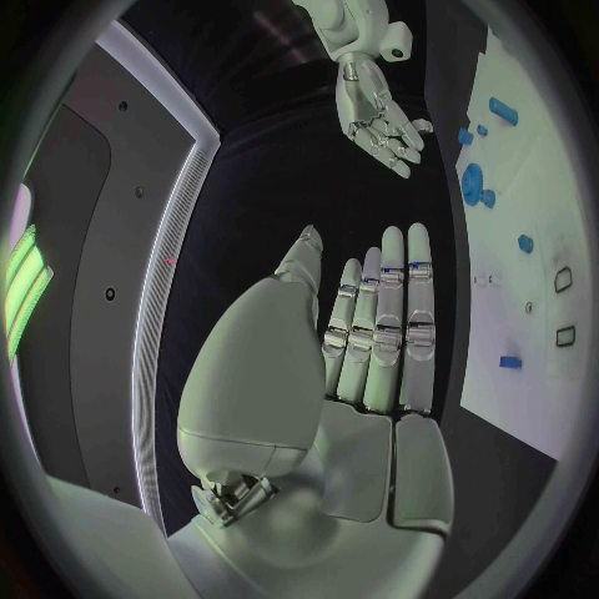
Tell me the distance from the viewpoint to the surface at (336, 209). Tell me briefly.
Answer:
The surface at (336, 209) appears at a camera distance of 66 centimetres.
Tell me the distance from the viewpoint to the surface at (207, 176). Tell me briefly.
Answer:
The surface at (207, 176) appears at a camera distance of 104 centimetres.
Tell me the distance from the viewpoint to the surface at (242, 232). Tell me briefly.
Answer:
The surface at (242, 232) appears at a camera distance of 80 centimetres.
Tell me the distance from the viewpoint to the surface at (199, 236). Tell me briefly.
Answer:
The surface at (199, 236) appears at a camera distance of 93 centimetres.
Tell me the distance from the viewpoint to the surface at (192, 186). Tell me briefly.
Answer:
The surface at (192, 186) appears at a camera distance of 99 centimetres.
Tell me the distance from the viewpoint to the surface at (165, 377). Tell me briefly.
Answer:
The surface at (165, 377) appears at a camera distance of 86 centimetres.
